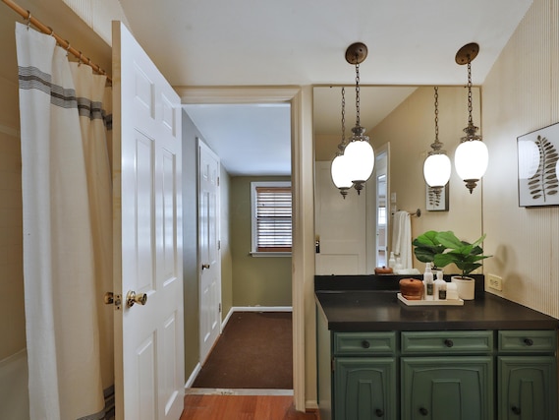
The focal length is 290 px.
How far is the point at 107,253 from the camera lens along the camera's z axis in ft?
4.30

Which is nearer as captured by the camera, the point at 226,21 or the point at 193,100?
the point at 226,21

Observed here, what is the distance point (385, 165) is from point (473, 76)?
761 mm

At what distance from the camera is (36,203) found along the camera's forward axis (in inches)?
40.4

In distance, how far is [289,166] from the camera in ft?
12.2

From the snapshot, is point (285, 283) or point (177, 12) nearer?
point (177, 12)

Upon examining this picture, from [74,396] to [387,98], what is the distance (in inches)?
87.5

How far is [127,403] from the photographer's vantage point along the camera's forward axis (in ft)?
3.80

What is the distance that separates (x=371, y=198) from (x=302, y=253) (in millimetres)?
590

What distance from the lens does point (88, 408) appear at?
1.15 meters

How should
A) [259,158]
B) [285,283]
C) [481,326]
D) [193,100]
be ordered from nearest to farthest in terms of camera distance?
[481,326], [193,100], [259,158], [285,283]

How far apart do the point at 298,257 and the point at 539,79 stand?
1.56 m

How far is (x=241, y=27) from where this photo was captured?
1597 mm

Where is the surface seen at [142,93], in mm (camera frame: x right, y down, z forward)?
(-622, -529, 1342)

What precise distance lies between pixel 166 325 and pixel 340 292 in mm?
1040

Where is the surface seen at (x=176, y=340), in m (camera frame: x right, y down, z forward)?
(-0.62, 0.79, 1.77)

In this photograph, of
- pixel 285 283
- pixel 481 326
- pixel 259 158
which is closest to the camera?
pixel 481 326

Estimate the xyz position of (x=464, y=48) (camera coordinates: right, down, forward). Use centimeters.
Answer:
(107, -93, 168)

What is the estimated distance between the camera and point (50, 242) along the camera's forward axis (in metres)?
1.10

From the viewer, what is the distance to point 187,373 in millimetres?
2217

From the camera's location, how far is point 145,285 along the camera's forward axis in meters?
1.35

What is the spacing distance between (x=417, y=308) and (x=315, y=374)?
0.82 meters

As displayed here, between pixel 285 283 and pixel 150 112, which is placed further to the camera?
pixel 285 283
